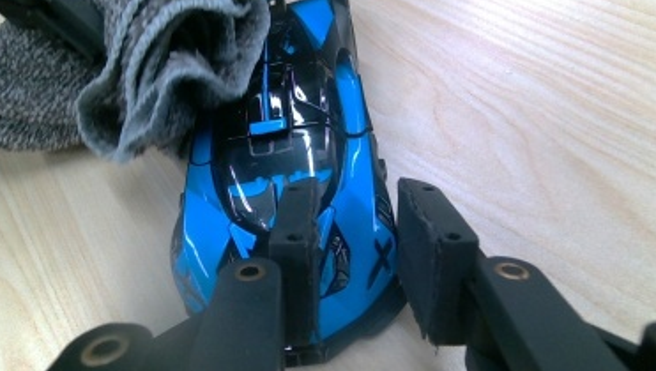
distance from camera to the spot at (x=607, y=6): 165 mm
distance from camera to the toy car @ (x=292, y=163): 100 mm
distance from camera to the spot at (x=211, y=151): 111 mm
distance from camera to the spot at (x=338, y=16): 144 mm
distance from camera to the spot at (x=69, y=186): 171 mm
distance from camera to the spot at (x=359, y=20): 193 mm
